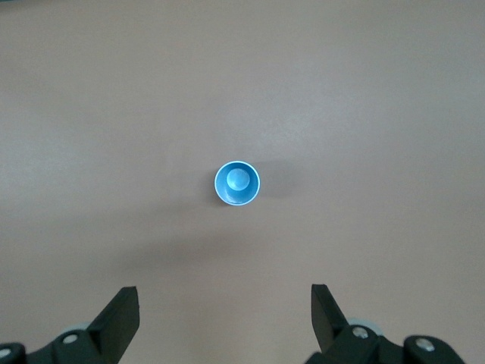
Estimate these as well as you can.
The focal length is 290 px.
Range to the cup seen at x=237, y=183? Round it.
61 centimeters
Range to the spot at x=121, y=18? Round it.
59 centimeters
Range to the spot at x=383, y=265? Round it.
63 centimeters
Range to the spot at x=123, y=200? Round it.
62 centimeters
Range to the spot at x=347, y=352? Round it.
9 centimeters
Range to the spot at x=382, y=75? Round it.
59 centimeters
